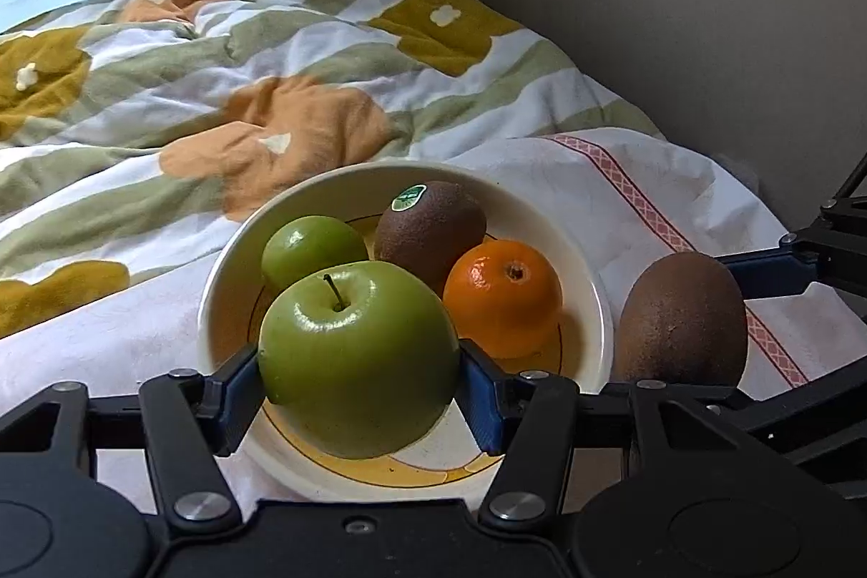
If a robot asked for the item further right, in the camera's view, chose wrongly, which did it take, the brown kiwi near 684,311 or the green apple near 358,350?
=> The green apple
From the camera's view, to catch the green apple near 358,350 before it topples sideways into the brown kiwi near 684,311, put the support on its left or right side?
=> Right
